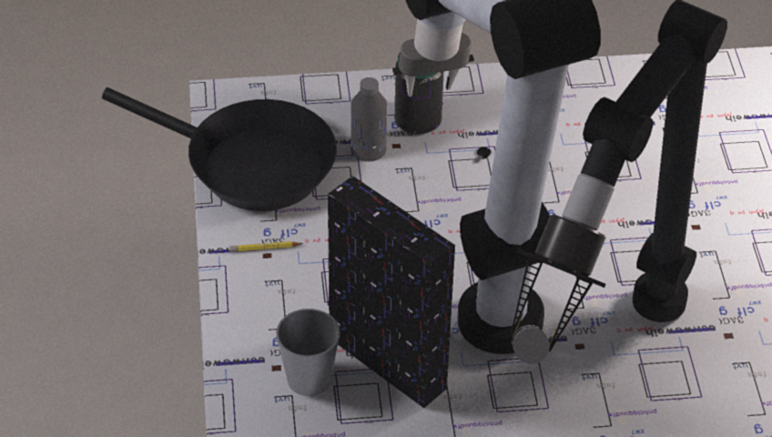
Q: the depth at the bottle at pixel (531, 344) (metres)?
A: 2.41
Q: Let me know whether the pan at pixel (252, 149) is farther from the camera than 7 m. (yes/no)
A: no
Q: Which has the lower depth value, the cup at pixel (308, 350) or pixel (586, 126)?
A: pixel (586, 126)
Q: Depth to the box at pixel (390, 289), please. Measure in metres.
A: 2.66
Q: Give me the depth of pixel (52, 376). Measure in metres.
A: 3.86
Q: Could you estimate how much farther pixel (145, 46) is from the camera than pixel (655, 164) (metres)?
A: 1.43
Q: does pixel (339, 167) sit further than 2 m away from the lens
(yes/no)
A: yes
